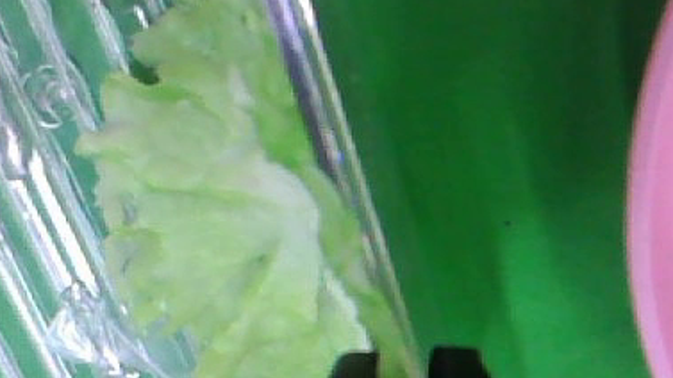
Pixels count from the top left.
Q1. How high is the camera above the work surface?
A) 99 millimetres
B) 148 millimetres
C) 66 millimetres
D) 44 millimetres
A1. B

